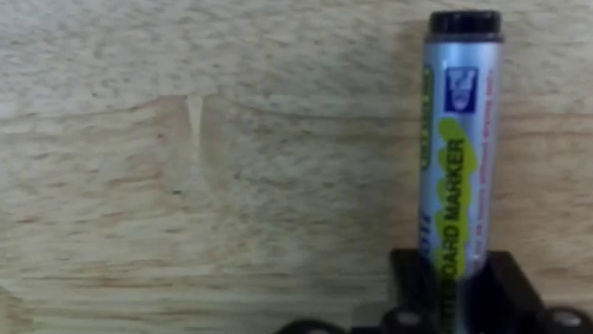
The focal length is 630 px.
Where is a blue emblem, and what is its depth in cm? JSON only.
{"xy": [461, 90], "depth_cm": 14.2}
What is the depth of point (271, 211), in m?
0.177
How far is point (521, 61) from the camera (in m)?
0.166
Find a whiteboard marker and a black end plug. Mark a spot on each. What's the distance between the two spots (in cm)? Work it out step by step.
Whiteboard marker: at (454, 192), depth ≈ 15.0 cm
Black end plug: at (465, 24), depth ≈ 13.8 cm
Offset across the image ≈ 3.6 cm
Depth offset = 15.0 - 13.8 = 1.2 cm
Total distance = √(offset across the image² + depth offset²) = √(3.6² + 1.2²) = 3.8 cm
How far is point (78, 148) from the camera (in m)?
0.172
